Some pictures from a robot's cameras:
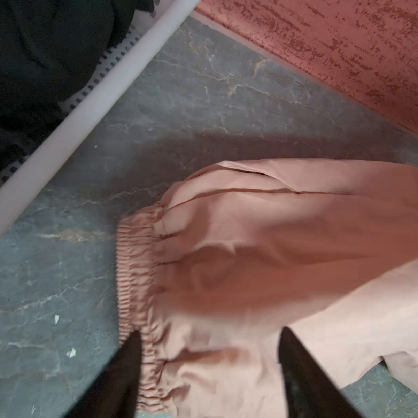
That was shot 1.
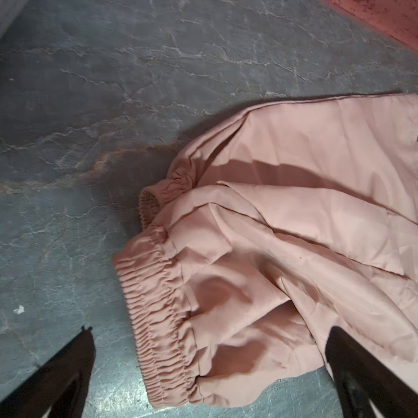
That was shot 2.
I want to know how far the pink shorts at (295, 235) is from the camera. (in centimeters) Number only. 24.0
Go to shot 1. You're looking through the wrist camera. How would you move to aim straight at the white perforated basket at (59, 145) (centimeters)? 7.9 to the left; 5.9 up
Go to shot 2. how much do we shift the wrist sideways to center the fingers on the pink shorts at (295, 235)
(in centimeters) 8.9 to the right
